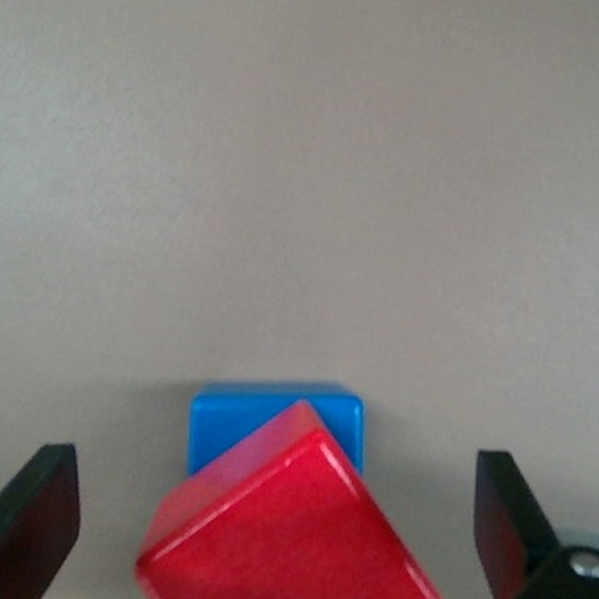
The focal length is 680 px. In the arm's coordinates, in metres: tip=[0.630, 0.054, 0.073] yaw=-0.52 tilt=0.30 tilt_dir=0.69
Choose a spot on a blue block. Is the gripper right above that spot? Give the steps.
Blue block: at (226, 424)
Going straight down, the gripper lands at: (283, 466)
Offset right in the picture ~ -0.015 m
Offset up in the picture ~ 0.008 m
Picture right, in the arm's axes = (cos(yaw), sin(yaw)) = (cos(-0.52), sin(-0.52)) = (0.868, -0.497)
Picture up, in the arm's axes = (-sin(yaw), cos(yaw)) = (0.497, 0.868)
Move = offset right * picture right + offset up * picture up = -0.015 * (0.868, -0.497) + 0.008 * (0.497, 0.868) = (-0.009, 0.014) m
Target = tip + move = (0.630, 0.054) + (-0.009, 0.014) = (0.621, 0.068) m
Length of the move = sqrt((-0.009)**2 + 0.014**2) = 0.017 m
Lined up (within 0.02 m)? 0.017 < 0.02, so yes
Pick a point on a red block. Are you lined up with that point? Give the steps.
Red block: at (289, 547)
Going straight down, the gripper lands at: (283, 466)
Offset right in the picture ~ 0.000 m
Offset up in the picture ~ -0.013 m
Picture right, in the arm's axes = (cos(yaw), sin(yaw)) = (cos(-0.52), sin(-0.52)) = (0.868, -0.497)
Picture up, in the arm's axes = (-sin(yaw), cos(yaw)) = (0.497, 0.868)
Move = offset right * picture right + offset up * picture up = 0.000 * (0.868, -0.497) + (-0.013) * (0.497, 0.868) = (-0.006, -0.011) m
Target = tip + move = (0.630, 0.054) + (-0.006, -0.011) = (0.624, 0.043) m
Length of the move = sqrt((-0.006)**2 + (-0.011)**2) = 0.013 m
Lined up (within 0.02 m)? 0.013 < 0.02, so yes
